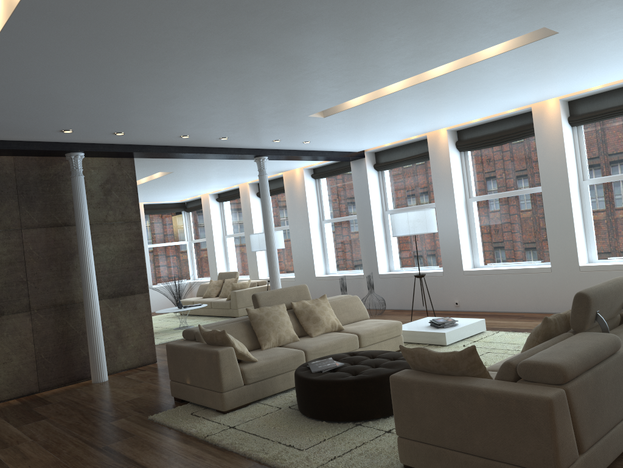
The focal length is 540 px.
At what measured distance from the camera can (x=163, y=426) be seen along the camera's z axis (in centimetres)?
469

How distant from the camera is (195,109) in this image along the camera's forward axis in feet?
19.0

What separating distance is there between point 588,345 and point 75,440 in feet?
13.3

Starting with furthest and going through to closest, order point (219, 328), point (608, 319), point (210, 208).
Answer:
point (210, 208)
point (219, 328)
point (608, 319)

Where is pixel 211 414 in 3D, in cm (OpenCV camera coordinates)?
(-89, 161, 481)

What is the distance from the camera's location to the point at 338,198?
37.3 ft

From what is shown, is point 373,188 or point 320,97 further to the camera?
point 373,188

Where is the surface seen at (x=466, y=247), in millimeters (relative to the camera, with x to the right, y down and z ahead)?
(2572, 217, 8964)

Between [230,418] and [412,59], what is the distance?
3.58m

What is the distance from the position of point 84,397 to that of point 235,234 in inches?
330

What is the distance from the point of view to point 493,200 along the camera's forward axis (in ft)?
28.6

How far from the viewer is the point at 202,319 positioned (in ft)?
38.5

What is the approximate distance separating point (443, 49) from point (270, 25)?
174 cm

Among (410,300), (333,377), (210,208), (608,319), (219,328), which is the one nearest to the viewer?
(608,319)

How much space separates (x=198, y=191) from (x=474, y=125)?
24.0ft

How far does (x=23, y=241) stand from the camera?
6.59 metres

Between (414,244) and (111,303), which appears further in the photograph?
(414,244)

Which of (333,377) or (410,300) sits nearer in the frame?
(333,377)

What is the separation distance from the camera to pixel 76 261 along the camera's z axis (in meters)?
6.98

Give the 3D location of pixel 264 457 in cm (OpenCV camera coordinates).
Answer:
(-32, 153, 370)

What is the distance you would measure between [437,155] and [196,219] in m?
8.71

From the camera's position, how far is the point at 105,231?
23.8ft

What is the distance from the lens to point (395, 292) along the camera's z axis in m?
9.94
